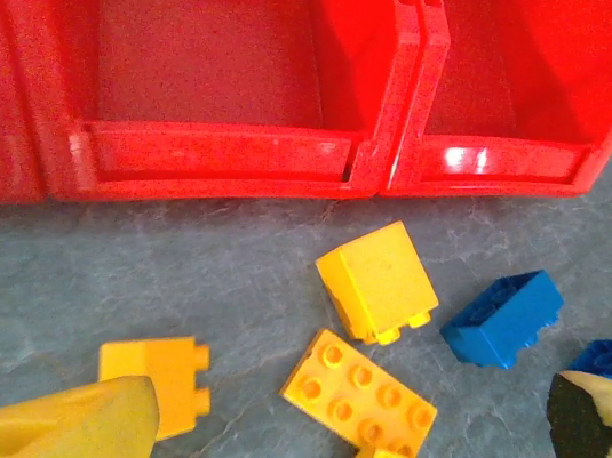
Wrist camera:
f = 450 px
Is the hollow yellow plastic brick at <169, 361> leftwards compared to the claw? yes
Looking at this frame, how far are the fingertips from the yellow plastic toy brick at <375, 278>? The separation between the fingertips and the yellow plastic toy brick at <375, 278> measures 8.8 cm.
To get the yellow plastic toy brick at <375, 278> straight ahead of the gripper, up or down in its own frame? In the gripper's own frame, the vertical direction toward the yellow plastic toy brick at <375, 278> is down.
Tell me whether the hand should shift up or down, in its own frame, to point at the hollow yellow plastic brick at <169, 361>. To aim directly at the hollow yellow plastic brick at <169, 361>, the end effector must shift, in its own frame, down.
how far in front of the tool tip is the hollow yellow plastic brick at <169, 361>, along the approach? The gripper's remaining advance to be level with the hollow yellow plastic brick at <169, 361> is 4.8 cm.
